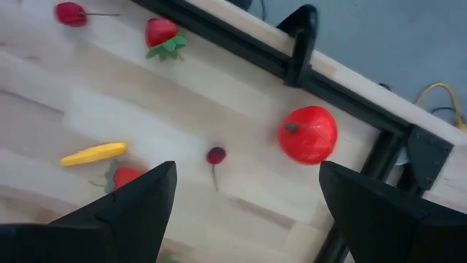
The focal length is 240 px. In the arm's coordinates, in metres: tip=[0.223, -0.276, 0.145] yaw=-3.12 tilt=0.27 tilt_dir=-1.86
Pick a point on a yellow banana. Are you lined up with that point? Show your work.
Yellow banana: at (103, 152)
Spot straight below the gripper: (230, 132)
Gap right in the picture ≈ -0.128 m
Gap up in the picture ≈ -0.017 m
Picture right, in the arm's axes = (cos(yaw), sin(yaw)) = (cos(-3.12), sin(-3.12)) = (-1.000, -0.022)
Picture up, in the arm's axes = (-sin(yaw), cos(yaw)) = (0.022, -1.000)
Move = gap right × picture right + gap up × picture up = -0.128 × (-1.000, -0.022) + (-0.017) × (0.022, -1.000) = (0.128, 0.020) m
Target = tip + move = (0.223, -0.276) + (0.128, 0.020) = (0.351, -0.256) m
Distance to move = √(0.128² + 0.020²) = 0.130 m
Lined up (within 0.02 m)? 0.130 ≥ 0.02, so no
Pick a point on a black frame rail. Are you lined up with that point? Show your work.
Black frame rail: at (403, 135)
Spot straight below the gripper: (230, 132)
Gap right in the picture ≈ 0.193 m
Gap up in the picture ≈ -0.004 m
Picture right, in the arm's axes = (cos(yaw), sin(yaw)) = (cos(-3.12), sin(-3.12)) = (-1.000, -0.022)
Picture up, in the arm's axes = (-sin(yaw), cos(yaw)) = (0.022, -1.000)
Move = gap right × picture right + gap up × picture up = 0.193 × (-1.000, -0.022) + (-0.004) × (0.022, -1.000) = (-0.193, 0.000) m
Target = tip + move = (0.223, -0.276) + (-0.193, 0.000) = (0.030, -0.276) m
Distance to move = √((-0.193)² + 0.000²) = 0.193 m
Lined up (within 0.02 m)? 0.193 ≥ 0.02, so no
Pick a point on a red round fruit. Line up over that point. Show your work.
Red round fruit: at (307, 134)
Spot straight below the gripper: (230, 132)
Gap right in the picture ≈ 0.068 m
Gap up in the picture ≈ 0.003 m
Picture right, in the arm's axes = (cos(yaw), sin(yaw)) = (cos(-3.12), sin(-3.12)) = (-1.000, -0.022)
Picture up, in the arm's axes = (-sin(yaw), cos(yaw)) = (0.022, -1.000)
Move = gap right × picture right + gap up × picture up = 0.068 × (-1.000, -0.022) + 0.003 × (0.022, -1.000) = (-0.068, -0.004) m
Target = tip + move = (0.223, -0.276) + (-0.068, -0.004) = (0.155, -0.280) m
Distance to move = √((-0.068)² + (-0.004)²) = 0.068 m
Lined up already (within 0.02 m)? 0.068 ≥ 0.02, so no
